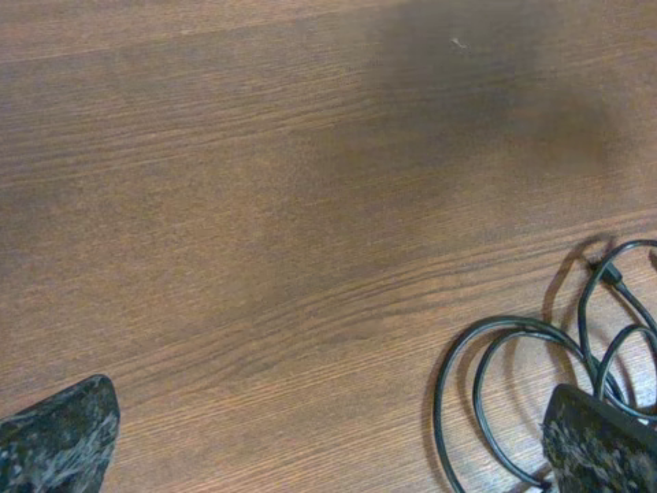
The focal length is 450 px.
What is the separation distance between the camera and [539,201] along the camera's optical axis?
1.198ft

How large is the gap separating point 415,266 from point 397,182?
69 mm

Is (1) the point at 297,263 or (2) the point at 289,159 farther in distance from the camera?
(2) the point at 289,159

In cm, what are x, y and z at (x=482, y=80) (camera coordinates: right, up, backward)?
(13.7, 14.8, -39.2)

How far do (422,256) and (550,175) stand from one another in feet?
0.460

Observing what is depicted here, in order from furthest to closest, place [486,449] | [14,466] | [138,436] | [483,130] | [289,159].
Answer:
[483,130], [289,159], [486,449], [138,436], [14,466]

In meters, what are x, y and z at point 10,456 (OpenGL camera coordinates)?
(-0.046, -0.030, -0.064)

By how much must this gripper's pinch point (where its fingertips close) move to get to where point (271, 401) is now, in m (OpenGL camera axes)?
(-0.040, -0.071, -0.205)

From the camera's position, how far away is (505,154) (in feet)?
1.226

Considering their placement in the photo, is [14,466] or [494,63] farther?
[494,63]

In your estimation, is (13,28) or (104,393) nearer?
(104,393)

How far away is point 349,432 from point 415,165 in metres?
0.209

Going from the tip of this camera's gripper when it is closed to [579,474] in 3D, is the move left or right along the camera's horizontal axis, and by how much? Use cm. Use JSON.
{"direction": "right", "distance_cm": 4.7}

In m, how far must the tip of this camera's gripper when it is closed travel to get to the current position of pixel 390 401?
0.230

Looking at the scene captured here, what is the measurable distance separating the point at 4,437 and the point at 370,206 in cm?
29.8

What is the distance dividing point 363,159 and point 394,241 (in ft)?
0.236

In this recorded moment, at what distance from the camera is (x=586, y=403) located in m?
0.082

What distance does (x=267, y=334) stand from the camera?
31.2 centimetres

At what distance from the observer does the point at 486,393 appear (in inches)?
12.50

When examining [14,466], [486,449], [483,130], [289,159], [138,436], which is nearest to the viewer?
[14,466]

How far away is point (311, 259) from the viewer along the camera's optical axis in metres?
0.330

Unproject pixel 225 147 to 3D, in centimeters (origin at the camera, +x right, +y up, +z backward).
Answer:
(-8.0, 7.7, -34.7)

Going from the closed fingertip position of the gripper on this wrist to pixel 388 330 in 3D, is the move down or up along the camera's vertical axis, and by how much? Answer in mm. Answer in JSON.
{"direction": "down", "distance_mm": 27}

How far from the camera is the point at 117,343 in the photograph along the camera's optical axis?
300 millimetres

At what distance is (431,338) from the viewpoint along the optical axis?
324mm

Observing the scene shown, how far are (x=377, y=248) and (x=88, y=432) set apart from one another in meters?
0.269

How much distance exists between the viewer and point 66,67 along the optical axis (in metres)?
0.350
